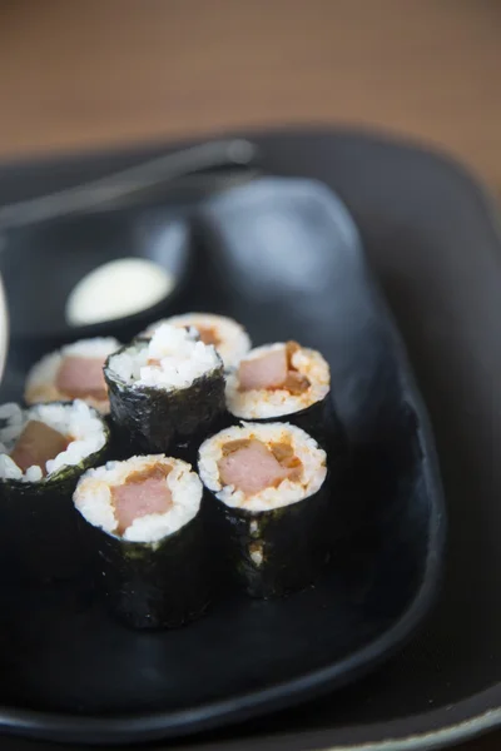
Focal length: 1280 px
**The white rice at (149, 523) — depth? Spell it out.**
twenty-seven centimetres

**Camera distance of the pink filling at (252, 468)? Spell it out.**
twenty-nine centimetres

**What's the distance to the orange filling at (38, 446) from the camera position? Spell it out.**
twenty-nine centimetres

